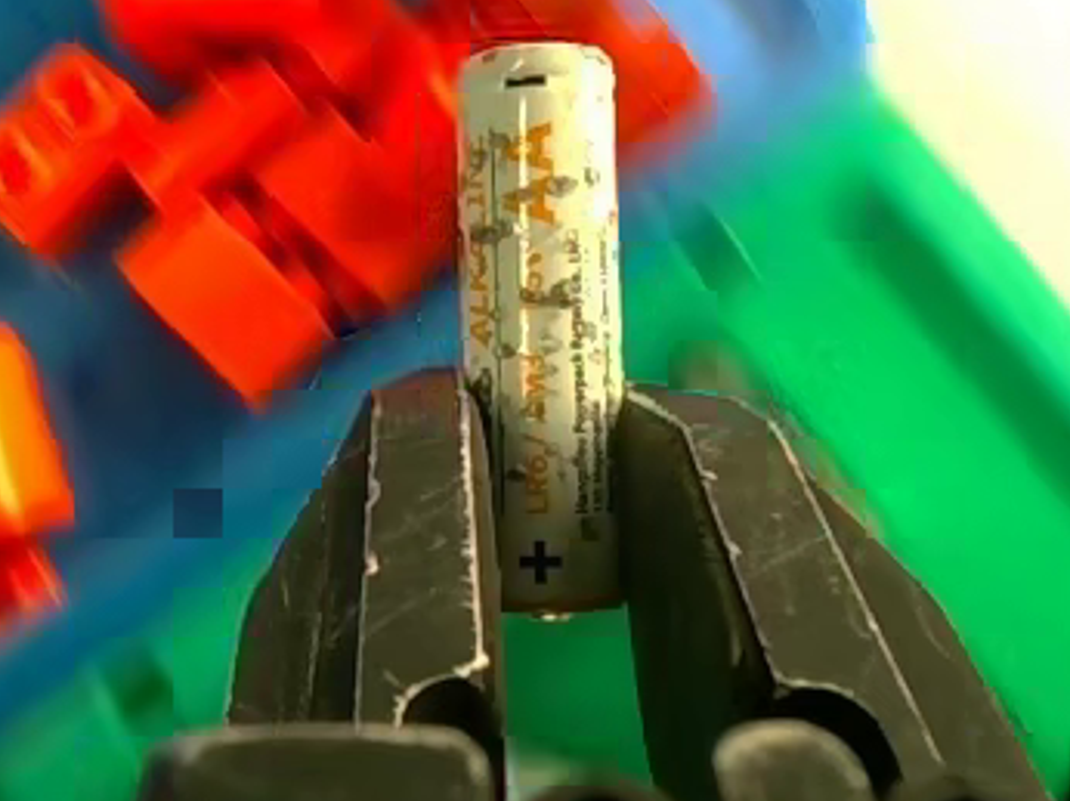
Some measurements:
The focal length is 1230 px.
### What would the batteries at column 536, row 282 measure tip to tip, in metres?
Somewhere around 0.05 m.

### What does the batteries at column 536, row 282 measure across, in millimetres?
14 mm or so.

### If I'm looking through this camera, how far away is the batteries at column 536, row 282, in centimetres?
The camera is 10 cm from the batteries at column 536, row 282.

